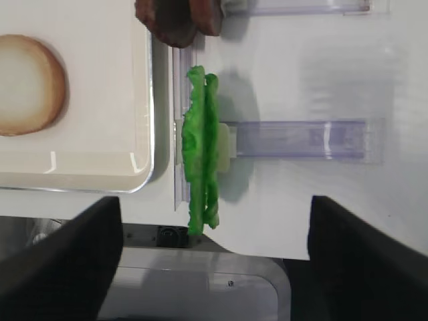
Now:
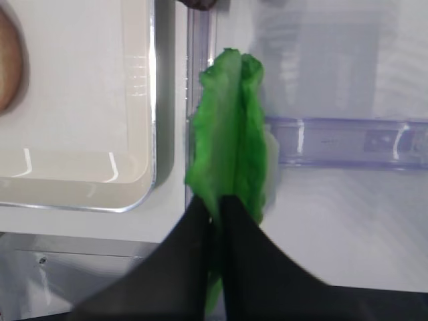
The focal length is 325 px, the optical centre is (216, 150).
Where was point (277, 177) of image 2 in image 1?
[246, 168]
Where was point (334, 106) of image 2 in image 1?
[283, 112]
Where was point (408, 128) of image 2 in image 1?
[340, 126]
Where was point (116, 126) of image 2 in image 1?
[127, 133]
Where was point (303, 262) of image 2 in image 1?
[272, 239]
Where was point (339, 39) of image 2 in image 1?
[281, 64]
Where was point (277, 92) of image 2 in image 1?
[241, 103]
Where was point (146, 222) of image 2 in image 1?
[149, 207]
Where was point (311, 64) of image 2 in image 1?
[263, 82]
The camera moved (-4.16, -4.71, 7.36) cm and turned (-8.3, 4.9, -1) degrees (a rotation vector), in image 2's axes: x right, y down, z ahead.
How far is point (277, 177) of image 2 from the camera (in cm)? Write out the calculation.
Match in image 1: (246, 168)
Lens distortion: small
Without the rotation = (246, 168) rotated by (8.3, -4.9, 1) degrees = (218, 121)
Shift in x = 218 - 277 = -59 px
Pixels from centre = 218 - 216 = 2 px
Depth = (focal length * move right - pixels from centre * move ahead) / shift = (325 * (-4.16) - 2 * 7.36) / (-59) = (-1352 - 14.72) / (-59) = -1366.72 / (-59) = 23.2 cm
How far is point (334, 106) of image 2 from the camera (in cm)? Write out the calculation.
Match in image 1: (283, 112)
Lens distortion: small
Without the rotation = (283, 112) rotated by (8.3, -4.9, 1) degrees = (257, 65)
Shift in x = 257 - 334 = -77 px
Pixels from centre = 257 - 216 = 41 px
Depth = (focal length * move right - pixels from centre * move ahead) / shift = (325 * (-4.16) - 41 * 7.36) / (-77) = (-1352 - 301.76) / (-77) = -1653.76 / (-77) = 21.5 cm
